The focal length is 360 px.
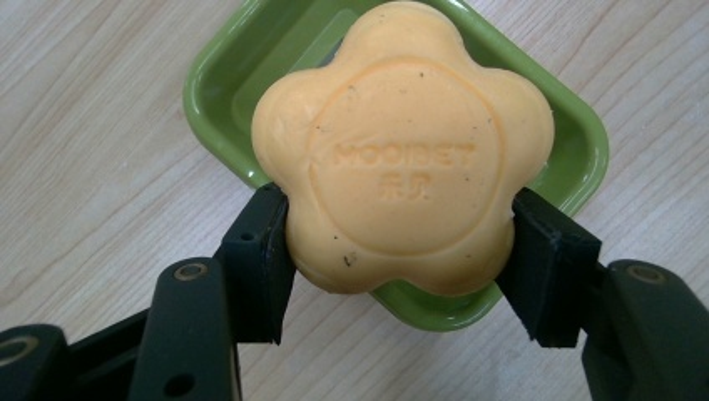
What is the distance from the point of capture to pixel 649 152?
149 mm

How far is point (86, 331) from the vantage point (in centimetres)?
15.7

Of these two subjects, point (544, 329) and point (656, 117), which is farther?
point (656, 117)

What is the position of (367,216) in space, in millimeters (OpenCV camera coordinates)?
(2, 3, 63)

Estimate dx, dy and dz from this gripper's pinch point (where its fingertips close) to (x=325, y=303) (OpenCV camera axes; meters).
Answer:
(-0.022, 0.041, 0.041)

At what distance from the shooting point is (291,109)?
0.062 meters

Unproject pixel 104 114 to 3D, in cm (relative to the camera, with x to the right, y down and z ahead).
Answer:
(-10.7, -3.7, 15.4)

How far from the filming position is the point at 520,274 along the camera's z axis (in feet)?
0.256

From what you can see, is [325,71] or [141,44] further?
[141,44]

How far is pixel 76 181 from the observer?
0.156m

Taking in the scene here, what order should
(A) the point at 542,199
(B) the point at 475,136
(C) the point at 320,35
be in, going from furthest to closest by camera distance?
(C) the point at 320,35 > (A) the point at 542,199 > (B) the point at 475,136

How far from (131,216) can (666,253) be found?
8.87 inches

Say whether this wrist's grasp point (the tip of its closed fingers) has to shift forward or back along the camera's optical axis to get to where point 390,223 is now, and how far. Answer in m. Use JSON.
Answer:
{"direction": "back", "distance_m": 0.048}

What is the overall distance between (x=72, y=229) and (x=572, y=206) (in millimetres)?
197

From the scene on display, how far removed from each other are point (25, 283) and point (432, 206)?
189mm

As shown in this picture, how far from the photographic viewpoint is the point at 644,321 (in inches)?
2.18

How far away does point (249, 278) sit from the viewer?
70 mm

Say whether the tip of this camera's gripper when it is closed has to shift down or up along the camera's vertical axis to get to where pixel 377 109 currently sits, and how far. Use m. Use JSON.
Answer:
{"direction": "up", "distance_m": 0.017}

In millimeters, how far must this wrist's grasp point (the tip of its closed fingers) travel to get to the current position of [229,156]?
53

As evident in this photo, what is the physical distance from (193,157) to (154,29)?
0.186 feet

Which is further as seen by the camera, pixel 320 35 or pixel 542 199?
pixel 320 35

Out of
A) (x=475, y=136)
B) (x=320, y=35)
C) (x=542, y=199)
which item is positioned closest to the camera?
(x=475, y=136)

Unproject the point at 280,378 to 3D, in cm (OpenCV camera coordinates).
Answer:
(-3.2, 7.6, 15.4)

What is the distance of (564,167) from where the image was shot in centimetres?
12.3

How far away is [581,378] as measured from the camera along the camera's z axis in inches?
5.87

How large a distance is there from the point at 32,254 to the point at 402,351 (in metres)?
0.166

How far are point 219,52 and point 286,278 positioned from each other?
8.0 centimetres
